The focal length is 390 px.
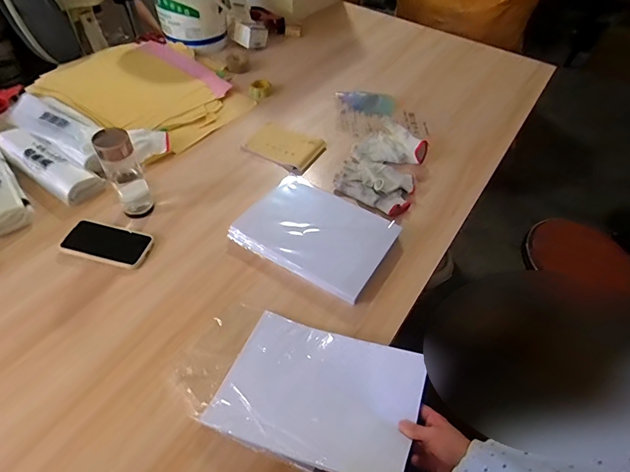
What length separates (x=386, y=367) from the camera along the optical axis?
1.961 feet

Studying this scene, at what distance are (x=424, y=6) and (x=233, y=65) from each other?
56.25 inches

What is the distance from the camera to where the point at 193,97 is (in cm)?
111.3

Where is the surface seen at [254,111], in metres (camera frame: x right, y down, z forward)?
(-0.177, -0.366, 1.150)

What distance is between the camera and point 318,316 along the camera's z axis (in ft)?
2.333

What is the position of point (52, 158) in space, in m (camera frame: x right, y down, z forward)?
(-0.584, -0.172, 0.871)

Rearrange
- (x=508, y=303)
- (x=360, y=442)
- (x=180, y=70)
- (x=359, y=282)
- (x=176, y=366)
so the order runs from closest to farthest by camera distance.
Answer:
(x=360, y=442) → (x=176, y=366) → (x=359, y=282) → (x=180, y=70) → (x=508, y=303)

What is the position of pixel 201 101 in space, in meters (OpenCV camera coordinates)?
(-0.319, -0.378, 1.103)

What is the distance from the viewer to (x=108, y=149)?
0.710 metres

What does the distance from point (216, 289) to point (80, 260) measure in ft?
0.873

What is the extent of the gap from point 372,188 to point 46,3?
1131 mm

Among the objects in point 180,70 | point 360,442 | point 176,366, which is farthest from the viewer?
point 180,70

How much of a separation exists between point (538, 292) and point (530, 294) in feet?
0.109

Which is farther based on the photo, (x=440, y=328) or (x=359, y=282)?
(x=440, y=328)

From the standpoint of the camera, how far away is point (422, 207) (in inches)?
35.82

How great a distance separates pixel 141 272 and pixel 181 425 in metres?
0.301

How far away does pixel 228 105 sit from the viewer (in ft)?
3.627

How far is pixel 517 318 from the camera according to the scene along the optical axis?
68.21 inches

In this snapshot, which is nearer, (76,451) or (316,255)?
(76,451)

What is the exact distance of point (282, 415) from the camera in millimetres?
554

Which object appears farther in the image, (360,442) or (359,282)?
(359,282)

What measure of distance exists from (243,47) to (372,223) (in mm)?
909

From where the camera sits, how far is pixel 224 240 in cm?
80.9
